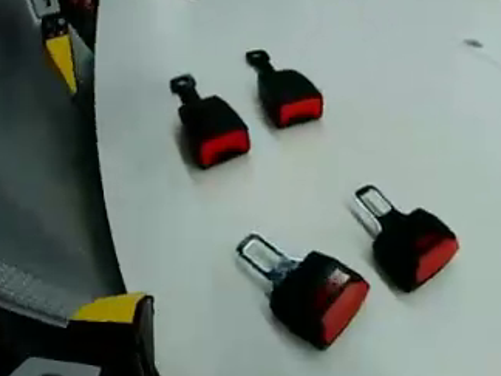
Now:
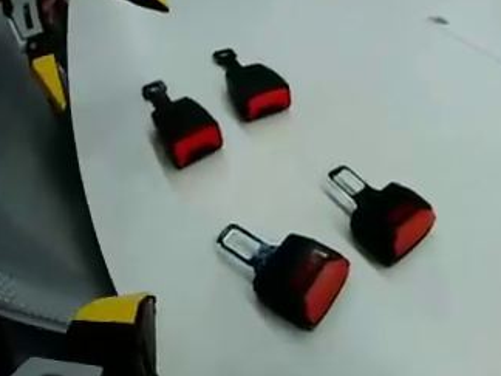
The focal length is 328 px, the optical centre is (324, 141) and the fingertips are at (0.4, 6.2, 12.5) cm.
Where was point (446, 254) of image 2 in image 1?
[465, 284]
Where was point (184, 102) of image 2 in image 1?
[213, 101]
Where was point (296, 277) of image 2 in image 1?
[315, 297]
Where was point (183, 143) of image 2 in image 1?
[209, 143]
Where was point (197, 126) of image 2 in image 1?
[225, 127]
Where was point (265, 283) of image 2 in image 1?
[282, 300]
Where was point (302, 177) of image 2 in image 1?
[327, 192]
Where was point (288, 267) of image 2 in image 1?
[309, 286]
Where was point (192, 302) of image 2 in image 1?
[205, 311]
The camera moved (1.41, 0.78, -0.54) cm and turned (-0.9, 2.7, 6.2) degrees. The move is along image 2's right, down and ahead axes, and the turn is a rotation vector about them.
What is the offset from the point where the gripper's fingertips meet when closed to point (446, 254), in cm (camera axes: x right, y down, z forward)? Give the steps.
Same point in image 1: (465, 284)
Lens distortion: too large to triangulate
Estimated depth ≈ 23.3 cm
Right of the camera ≈ 9.5 cm
Down from the camera ≈ 8.8 cm
Offset = (right, down, depth) - fingertips = (9.5, 8.8, 23.3) - (0.4, 6.2, 12.5) = (9.1, 2.6, 10.8) cm
Between the fingers? no
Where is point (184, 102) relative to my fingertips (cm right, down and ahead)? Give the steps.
Same point in image 1: (213, 101)
Lens distortion: too large to triangulate
Estimated depth ≈ 29.2 cm
Right of the camera ≈ -13.3 cm
Down from the camera ≈ -3.7 cm
Offset = (right, down, depth) - fingertips = (-13.3, -3.7, 29.2) - (0.4, 6.2, 12.5) = (-13.7, -9.9, 16.7) cm
Between the fingers? no
